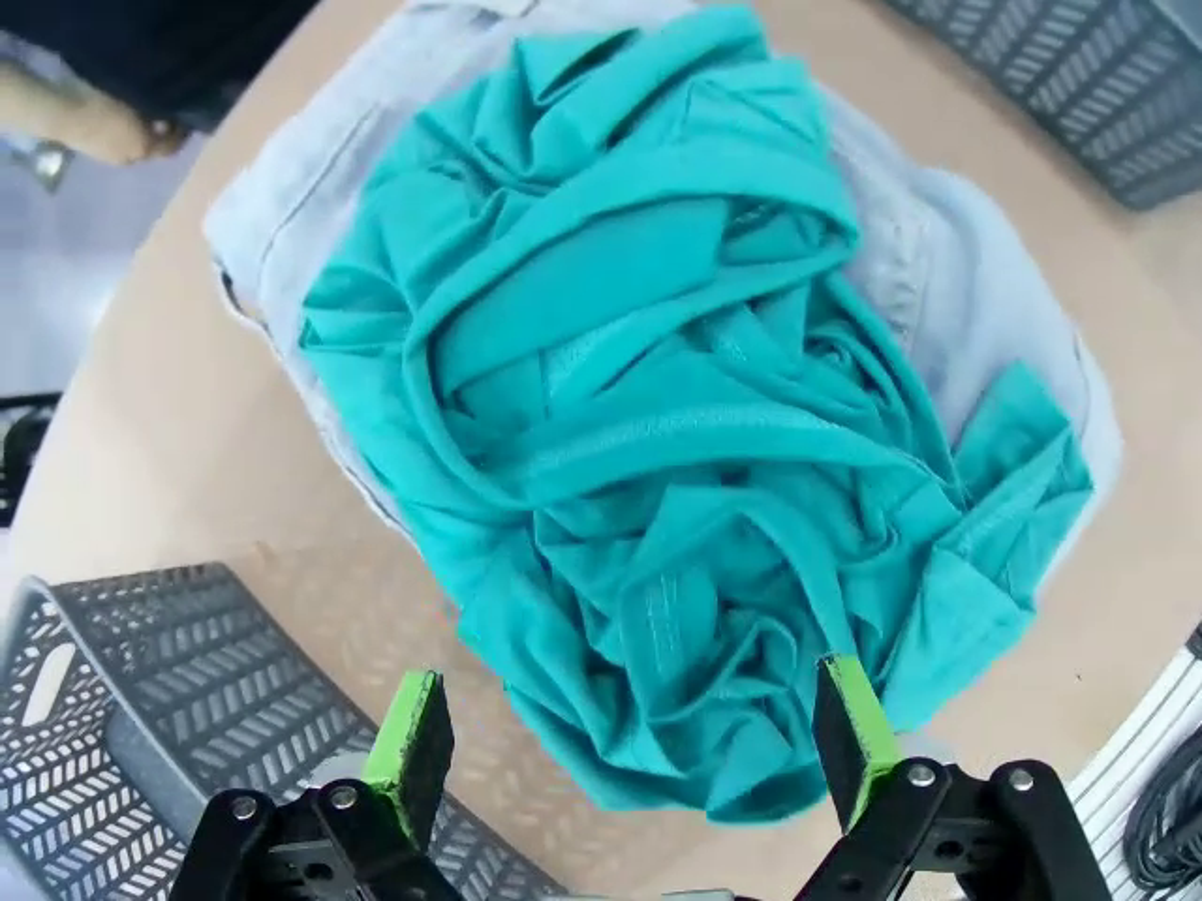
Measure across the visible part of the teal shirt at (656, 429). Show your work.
True size ≈ 14.2 cm
Edges: (445, 587), (848, 286)
Apparent size = √((848 − 445)² + (587 − 286)²) = 503 px
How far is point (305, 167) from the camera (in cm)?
19.0
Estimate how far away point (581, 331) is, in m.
0.16
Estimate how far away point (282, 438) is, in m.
0.32
